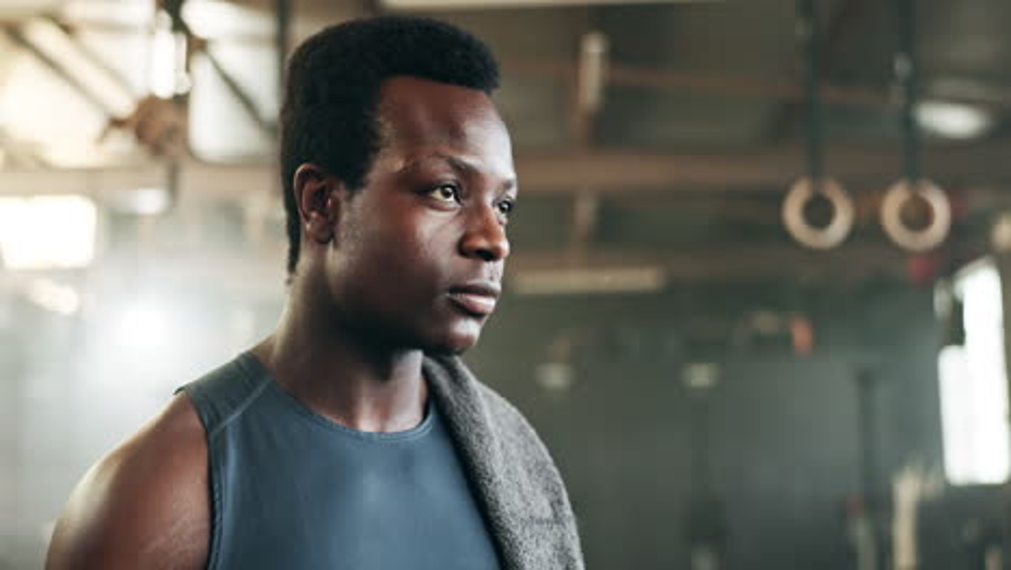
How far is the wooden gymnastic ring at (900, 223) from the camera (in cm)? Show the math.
Endpoints: (920, 179), (920, 252)
Actual span ≈ 24.4 cm
Span in the image = 252 − 179 = 73 px
Focal length ≈ 1050 px
Depth = focal length × actual span / span in the image = 1050 × 24.4 / 73 = 351.0 cm
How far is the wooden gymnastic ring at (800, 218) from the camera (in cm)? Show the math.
Endpoints: (780, 212), (854, 212)
Actual span ≈ 25.1 cm
Span in the image = 854 − 780 = 74 px
Depth = focal length × actual span / span in the image = 1050 × 25.1 / 74 = 356.1 cm
